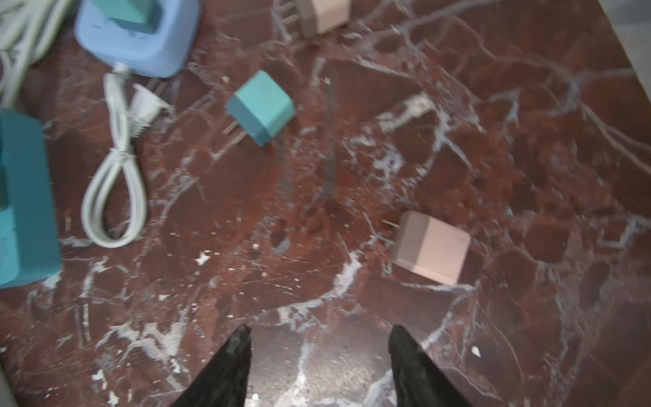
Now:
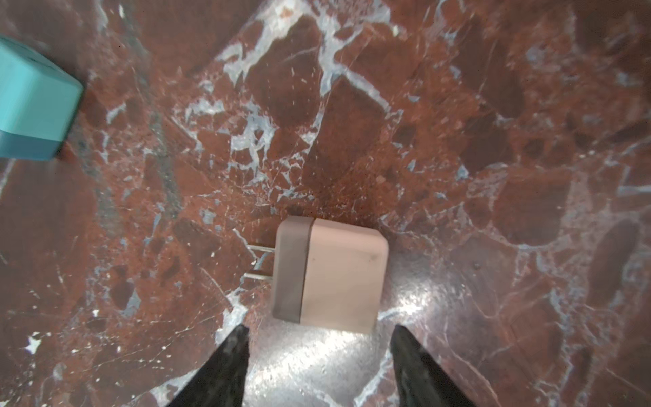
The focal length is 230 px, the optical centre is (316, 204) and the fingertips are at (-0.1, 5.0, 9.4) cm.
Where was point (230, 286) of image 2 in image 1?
[353, 248]
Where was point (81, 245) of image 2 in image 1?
[260, 200]
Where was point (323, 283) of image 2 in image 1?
[431, 248]
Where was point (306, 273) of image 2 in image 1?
[422, 240]
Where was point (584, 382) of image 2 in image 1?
[574, 360]
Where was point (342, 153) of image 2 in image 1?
[440, 184]
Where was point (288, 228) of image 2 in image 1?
[415, 213]
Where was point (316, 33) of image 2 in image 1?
[435, 119]
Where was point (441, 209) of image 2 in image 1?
[494, 229]
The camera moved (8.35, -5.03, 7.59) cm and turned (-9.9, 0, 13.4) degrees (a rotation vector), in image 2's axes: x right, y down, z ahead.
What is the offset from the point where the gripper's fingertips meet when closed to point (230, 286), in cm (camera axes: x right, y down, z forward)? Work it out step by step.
In image 1: (353, 248)
Lens distortion: small
With the camera's turn undone = (353, 248) rotated by (9.9, 0, -13.4) degrees = (357, 199)
Shift in x = 357 - 230 = 127 px
Pixels from centre = 357 - 316 = 41 px
Depth = (focal length * move right - pixels from centre * move ahead) / shift = (230 * 8.35 - 41 * 7.59) / 127 = (1920.5 - 311.19) / 127 = 1609.31 / 127 = 12.7 cm
Right of the camera ~ -4.8 cm
Down from the camera ~ 4.2 cm
Offset = (right, down, depth) - fingertips = (-4.8, 4.2, 12.7) - (-0.1, 5.0, 9.4) = (-4.7, -0.8, 3.3) cm
Would closing now pinch that exact spot? no
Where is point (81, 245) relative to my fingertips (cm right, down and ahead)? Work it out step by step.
In image 1: (260, 200)
Lens distortion: small
With the camera's turn undone = (260, 200) rotated by (9.9, 0, -13.4) degrees = (255, 174)
Shift in x = 255 - 81 = 174 px
Pixels from centre = 255 - 316 = -61 px
Depth = (focal length * move right - pixels from centre * move ahead) / shift = (230 * 8.35 - (-61) * 7.59) / 174 = (1920.5 - (-462.99)) / 174 = 2383.49 / 174 = 13.7 cm
Right of the camera = (x - centre x) * depth / focal length = (81 - 316) * 13.7 / 230 = -14.0 cm
Down from the camera = (y - centre y) * depth / focal length = (245 - 204) * 13.7 / 230 = 2.4 cm
Offset = (right, down, depth) - fingertips = (-14.0, 2.4, 13.7) - (-0.1, 5.0, 9.4) = (-13.9, -2.6, 4.3) cm
Would closing now pinch that exact spot? no
